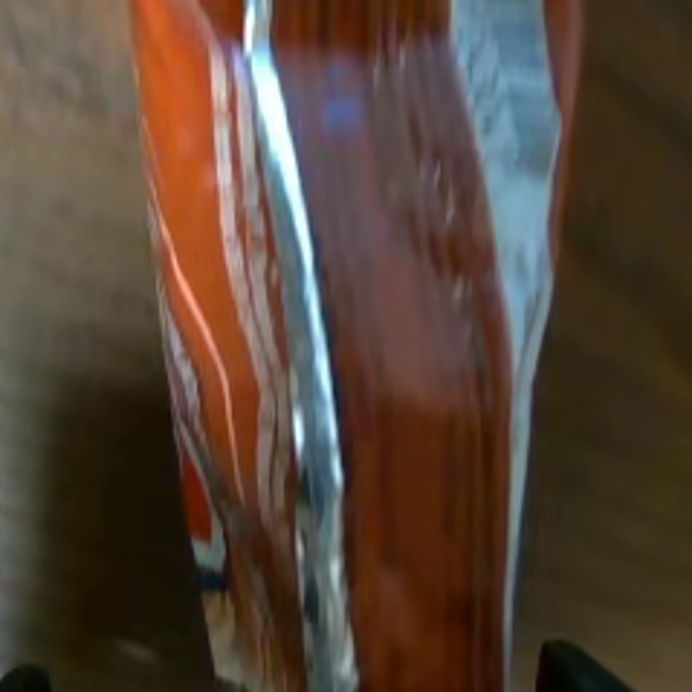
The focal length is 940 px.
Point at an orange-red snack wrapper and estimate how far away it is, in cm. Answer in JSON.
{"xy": [354, 7], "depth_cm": 7.6}
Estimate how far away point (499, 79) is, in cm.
8.3
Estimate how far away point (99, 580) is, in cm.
10.7
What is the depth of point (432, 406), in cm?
7.6
